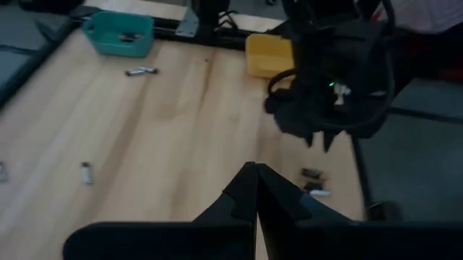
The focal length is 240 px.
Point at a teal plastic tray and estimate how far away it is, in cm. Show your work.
Position in the image: (108, 24)
Edge pixels: (82, 30), (153, 37)
Span in the image = sqrt((153 - 82)**2 + (37 - 30)**2) = 71 px
Real span ~ 16.4 cm
Depth = focal length * real span / span in the image = 240 * 16.4 / 71 = 55.4 cm
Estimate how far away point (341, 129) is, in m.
0.335
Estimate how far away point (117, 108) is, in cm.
49.4
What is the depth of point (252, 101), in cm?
53.9
